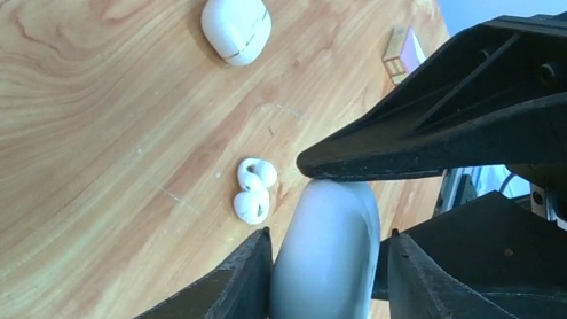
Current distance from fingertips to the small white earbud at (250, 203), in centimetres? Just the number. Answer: 17.1
